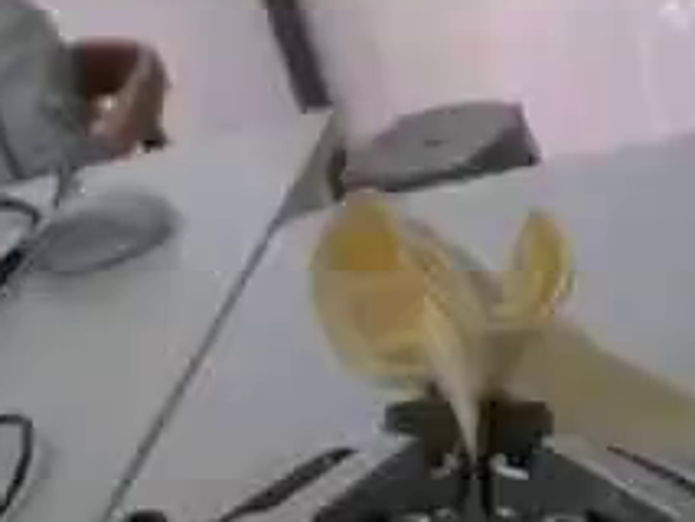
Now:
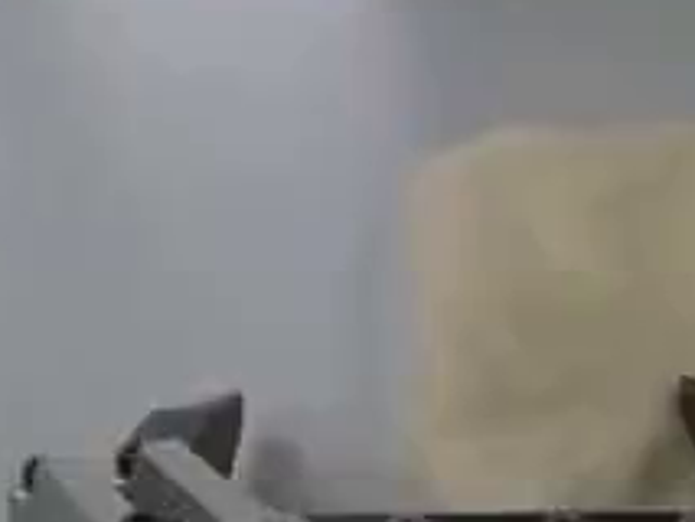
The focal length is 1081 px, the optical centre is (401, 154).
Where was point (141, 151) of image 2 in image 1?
out of view
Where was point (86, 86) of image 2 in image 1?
out of view
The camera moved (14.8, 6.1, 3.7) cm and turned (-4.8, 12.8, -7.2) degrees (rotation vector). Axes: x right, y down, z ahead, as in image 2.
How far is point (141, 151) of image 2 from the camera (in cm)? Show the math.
Same point in image 1: out of view, so can't triangulate
Estimated depth: about 36.4 cm
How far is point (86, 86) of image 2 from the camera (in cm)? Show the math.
Same point in image 1: out of view, so can't triangulate
Estimated depth: about 42.1 cm
